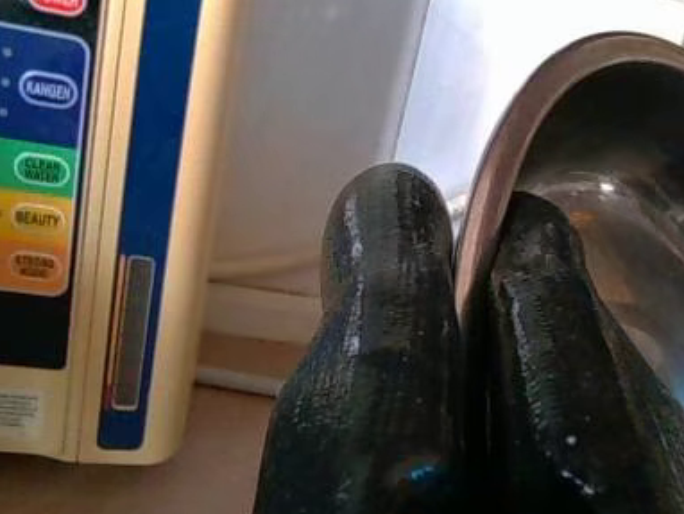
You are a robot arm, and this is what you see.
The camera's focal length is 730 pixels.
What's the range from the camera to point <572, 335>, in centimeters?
6.7 cm
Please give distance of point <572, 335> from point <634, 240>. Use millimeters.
135 mm
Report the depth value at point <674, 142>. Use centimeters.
18.1 cm
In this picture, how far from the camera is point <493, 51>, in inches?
17.9 in
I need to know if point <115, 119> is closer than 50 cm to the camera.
yep
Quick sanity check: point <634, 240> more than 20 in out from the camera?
nope
